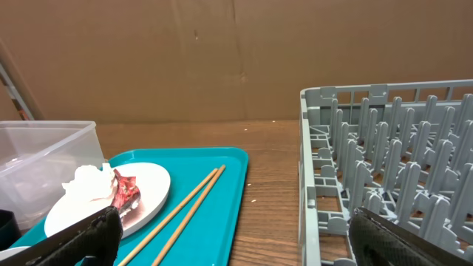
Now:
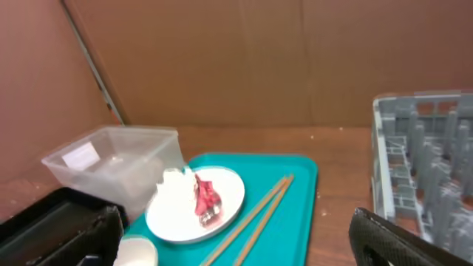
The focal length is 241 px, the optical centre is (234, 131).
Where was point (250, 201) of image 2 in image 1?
[177, 194]
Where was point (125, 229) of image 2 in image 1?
[12, 241]
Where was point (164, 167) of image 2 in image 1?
[78, 165]
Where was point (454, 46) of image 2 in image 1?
[364, 44]
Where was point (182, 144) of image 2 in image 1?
[104, 140]
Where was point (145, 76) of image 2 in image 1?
[63, 66]
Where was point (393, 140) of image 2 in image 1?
[318, 127]
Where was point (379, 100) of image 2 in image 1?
[305, 90]
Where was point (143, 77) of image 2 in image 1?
[59, 67]
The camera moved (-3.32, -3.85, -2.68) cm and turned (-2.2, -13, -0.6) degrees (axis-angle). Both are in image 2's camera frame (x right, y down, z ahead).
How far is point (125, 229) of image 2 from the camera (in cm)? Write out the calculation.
Same point in image 1: (12, 241)
Lens distortion: small
Corrected for the turn = (12, 241) rotated by (2.2, 13, 0.6) degrees = (98, 213)
Disparity in x = 98 - 125 = -27 px
Pixels from centre = 98 - 234 = -136 px
Depth = (focal length * move right - pixels from centre * move ahead) / disparity = (241 * (-3.32) - (-136) * (-2.68)) / (-27) = (-800.12 - 364.48) / (-27) = -1164.6 / (-27) = 43.1 cm
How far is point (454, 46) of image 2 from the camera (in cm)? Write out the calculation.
Same point in image 1: (364, 44)
Lens distortion: small
Corrected for the turn = (364, 44) rotated by (2.2, 13, 0.6) degrees = (450, 19)
Disparity in y = 19 - 46 = -27 px
Pixels from centre = 19 - 131 = -112 px
Depth = (focal length * move down - pixels from centre * move ahead) / disparity = (241 * (-3.85) - (-112) * (-2.68)) / (-27) = (-927.85 - 300.16) / (-27) = -1228.01 / (-27) = 45.5 cm
